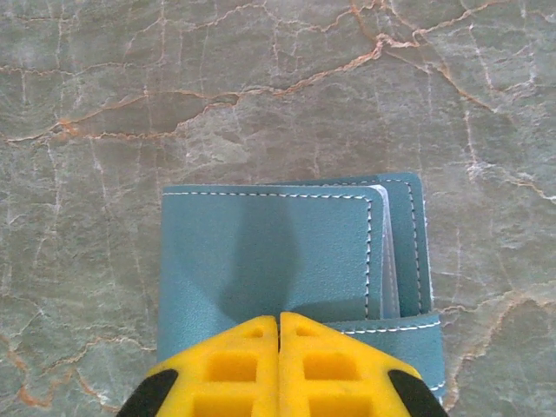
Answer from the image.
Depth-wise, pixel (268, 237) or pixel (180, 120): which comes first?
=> Pixel (268, 237)
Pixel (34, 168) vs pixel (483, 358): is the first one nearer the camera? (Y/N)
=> N
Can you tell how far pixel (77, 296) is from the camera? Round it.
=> About 12 cm
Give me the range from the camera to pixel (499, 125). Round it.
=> About 11 cm
